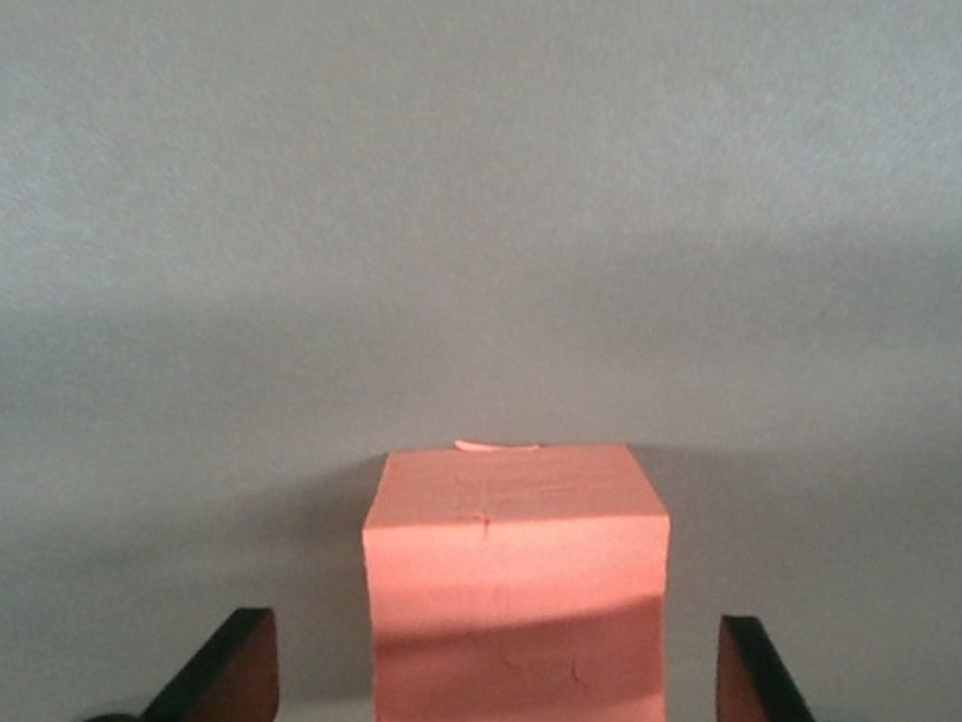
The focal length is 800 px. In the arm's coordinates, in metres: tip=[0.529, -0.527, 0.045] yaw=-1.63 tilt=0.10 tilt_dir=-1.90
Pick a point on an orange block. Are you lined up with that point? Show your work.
Orange block: at (517, 618)
Going straight down, the gripper lands at: (498, 664)
Error right in the image ≈ 0.004 m
Error up in the image ≈ 0.013 m
Image right, in the arm's axes = (cos(yaw), sin(yaw)) = (cos(-1.63), sin(-1.63)) = (-0.059, -0.998)
Image up, in the arm's axes = (-sin(yaw), cos(yaw)) = (0.998, -0.059)
Move = error right × image right + error up × image up = 0.004 × (-0.059, -0.998) + 0.013 × (0.998, -0.059) = (0.013, -0.005) m
Goal = tip + move = (0.529, -0.527) + (0.013, -0.005) = (0.542, -0.532) m
Length of the move = √(0.013² + (-0.005)²) = 0.014 m
Lined up (within 0.02 m)? 0.014 < 0.02, so yes
